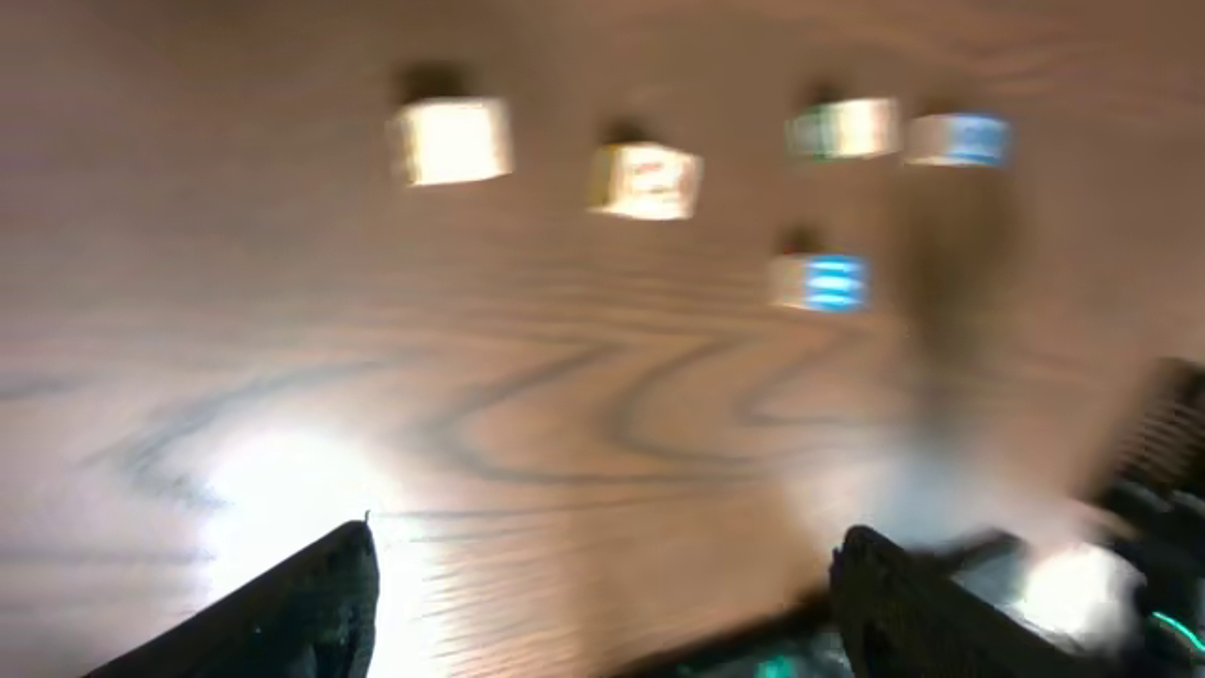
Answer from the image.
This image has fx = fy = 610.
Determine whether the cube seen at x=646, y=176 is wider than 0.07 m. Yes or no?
No
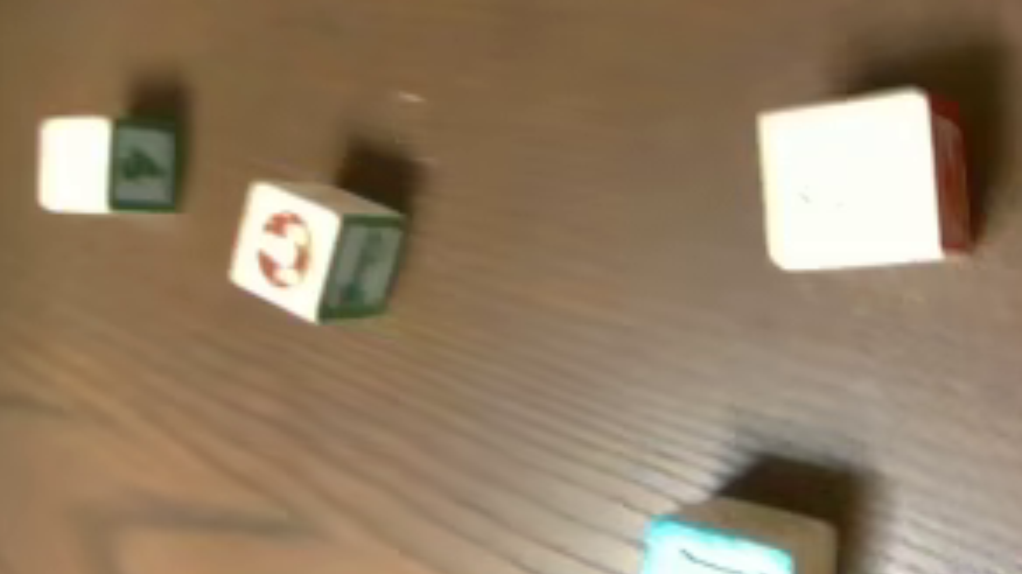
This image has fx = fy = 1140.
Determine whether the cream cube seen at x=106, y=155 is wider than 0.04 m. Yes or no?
No
